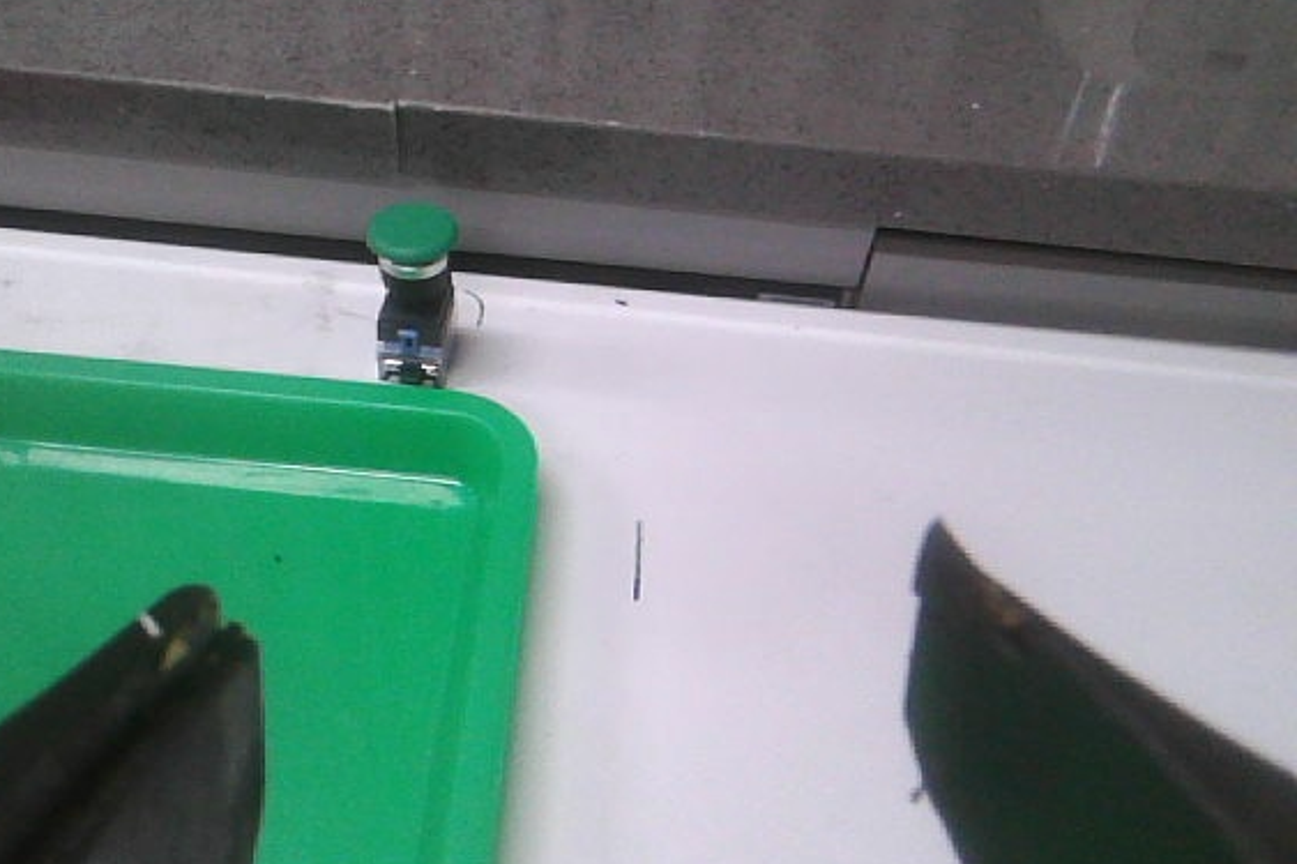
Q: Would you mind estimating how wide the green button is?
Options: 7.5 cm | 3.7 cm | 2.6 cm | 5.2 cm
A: 3.7 cm
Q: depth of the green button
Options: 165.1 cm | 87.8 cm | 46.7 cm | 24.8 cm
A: 46.7 cm
